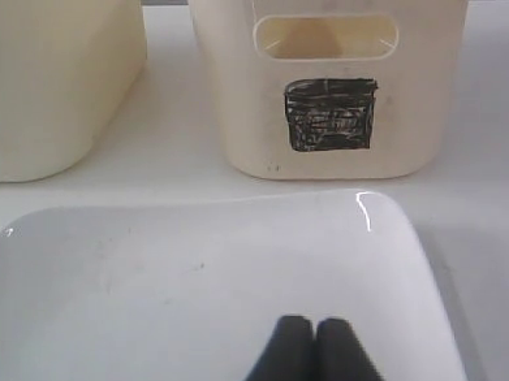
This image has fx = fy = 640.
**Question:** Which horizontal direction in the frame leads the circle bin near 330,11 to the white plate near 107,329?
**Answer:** Left

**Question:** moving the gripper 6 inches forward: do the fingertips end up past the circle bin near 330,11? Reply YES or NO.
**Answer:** NO

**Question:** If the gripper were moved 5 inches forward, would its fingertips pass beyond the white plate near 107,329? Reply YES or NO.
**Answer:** NO

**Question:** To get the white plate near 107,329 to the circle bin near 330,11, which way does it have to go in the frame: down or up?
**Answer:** Up

